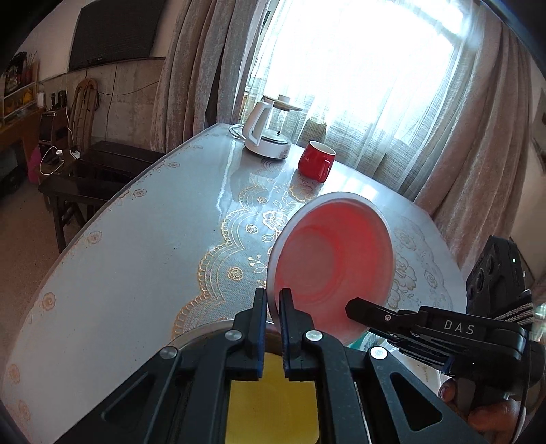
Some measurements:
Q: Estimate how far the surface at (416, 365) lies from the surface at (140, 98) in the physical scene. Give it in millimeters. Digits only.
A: 1612
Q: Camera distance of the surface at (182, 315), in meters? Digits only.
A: 0.203
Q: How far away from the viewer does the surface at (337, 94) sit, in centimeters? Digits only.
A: 76.1
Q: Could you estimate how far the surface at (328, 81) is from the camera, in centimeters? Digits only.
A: 72.6
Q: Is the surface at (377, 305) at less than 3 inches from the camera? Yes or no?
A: no
